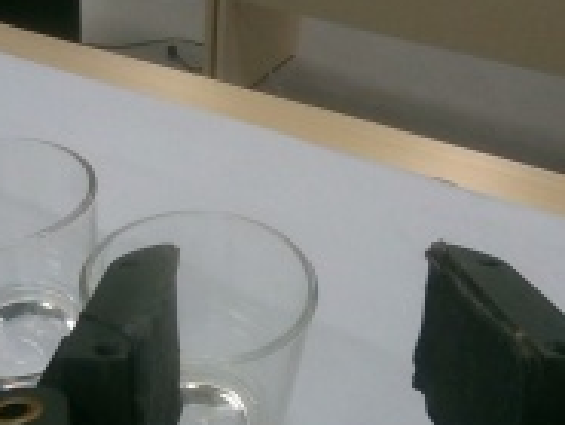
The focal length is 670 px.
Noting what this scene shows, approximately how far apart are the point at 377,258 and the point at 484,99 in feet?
6.752

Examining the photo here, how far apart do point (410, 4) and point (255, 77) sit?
0.669 m

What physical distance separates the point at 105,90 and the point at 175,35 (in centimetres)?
207.6

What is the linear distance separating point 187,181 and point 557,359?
0.350 metres

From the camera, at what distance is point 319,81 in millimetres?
2277

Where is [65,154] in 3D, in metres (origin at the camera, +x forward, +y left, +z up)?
(0.258, 0.085, 0.023)

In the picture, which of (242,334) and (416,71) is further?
(416,71)

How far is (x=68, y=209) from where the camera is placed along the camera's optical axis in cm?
26.5

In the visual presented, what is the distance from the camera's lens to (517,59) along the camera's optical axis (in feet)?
5.285

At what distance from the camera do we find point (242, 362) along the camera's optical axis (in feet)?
0.583

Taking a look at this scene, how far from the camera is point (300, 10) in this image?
1.763 metres

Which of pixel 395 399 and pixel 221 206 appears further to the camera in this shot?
pixel 221 206

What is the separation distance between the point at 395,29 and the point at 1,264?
1.591 m

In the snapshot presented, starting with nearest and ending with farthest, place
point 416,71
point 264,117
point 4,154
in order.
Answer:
point 4,154, point 264,117, point 416,71

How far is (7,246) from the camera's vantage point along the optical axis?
0.208 meters

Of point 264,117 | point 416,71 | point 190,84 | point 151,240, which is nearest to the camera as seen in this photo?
point 151,240

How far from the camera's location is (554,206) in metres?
0.465

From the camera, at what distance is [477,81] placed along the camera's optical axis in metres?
2.411

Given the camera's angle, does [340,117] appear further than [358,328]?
Yes

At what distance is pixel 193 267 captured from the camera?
0.237 m

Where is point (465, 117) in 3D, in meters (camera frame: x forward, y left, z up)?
(2.156, -0.574, 0.295)

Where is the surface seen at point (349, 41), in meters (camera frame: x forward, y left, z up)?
(2.598, -0.252, 0.649)

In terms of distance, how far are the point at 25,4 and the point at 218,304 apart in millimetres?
1424
